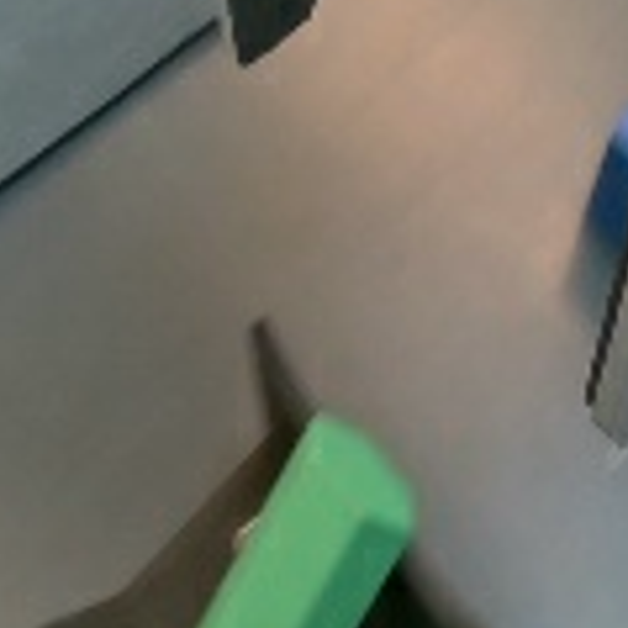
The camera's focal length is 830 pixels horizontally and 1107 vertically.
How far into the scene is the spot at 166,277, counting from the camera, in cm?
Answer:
about 37.0 cm
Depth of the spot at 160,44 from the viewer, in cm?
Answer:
about 40.6 cm
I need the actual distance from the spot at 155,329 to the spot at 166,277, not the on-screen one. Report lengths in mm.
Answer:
about 20 mm
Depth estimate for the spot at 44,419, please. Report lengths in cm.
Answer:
about 34.7 cm
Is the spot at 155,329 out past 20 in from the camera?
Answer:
no
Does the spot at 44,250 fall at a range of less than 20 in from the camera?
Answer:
yes
